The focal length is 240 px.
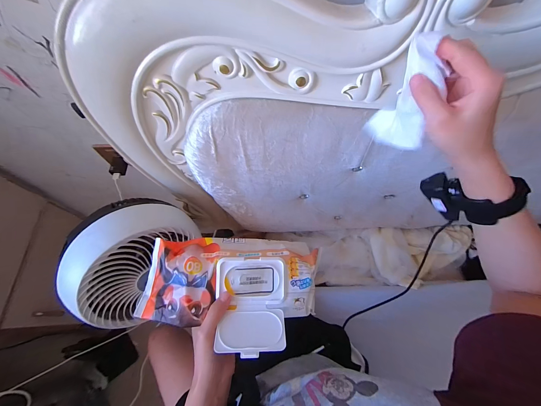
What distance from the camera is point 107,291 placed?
40.9 centimetres

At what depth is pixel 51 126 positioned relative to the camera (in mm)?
527

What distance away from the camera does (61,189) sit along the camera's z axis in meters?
0.734

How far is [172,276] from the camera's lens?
0.334m

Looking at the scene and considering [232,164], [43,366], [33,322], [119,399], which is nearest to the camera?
[232,164]

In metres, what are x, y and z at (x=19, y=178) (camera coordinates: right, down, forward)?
(-0.706, -0.070, 0.670)

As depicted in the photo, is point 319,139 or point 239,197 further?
point 239,197

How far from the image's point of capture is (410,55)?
248 mm

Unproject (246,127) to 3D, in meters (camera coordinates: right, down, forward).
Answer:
(-0.035, -0.111, 0.352)

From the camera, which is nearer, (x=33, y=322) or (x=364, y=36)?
(x=364, y=36)

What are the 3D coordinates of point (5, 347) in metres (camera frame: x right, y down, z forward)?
(-0.688, 0.376, 0.619)

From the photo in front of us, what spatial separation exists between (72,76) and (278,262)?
370mm

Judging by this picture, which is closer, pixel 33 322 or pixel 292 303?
pixel 292 303

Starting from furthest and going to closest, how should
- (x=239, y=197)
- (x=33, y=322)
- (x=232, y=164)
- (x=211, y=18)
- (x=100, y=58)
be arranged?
(x=33, y=322) > (x=239, y=197) > (x=232, y=164) > (x=100, y=58) > (x=211, y=18)

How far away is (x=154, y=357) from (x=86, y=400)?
0.665 m

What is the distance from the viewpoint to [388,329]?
56.5 centimetres

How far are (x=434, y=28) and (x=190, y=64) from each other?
29.8 centimetres

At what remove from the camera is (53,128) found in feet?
1.749

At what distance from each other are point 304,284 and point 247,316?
9.1 centimetres

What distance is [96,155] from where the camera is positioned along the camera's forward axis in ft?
1.907

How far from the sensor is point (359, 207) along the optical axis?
0.591 m

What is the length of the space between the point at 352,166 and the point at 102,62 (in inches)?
16.13

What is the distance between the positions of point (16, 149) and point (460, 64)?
91.0cm
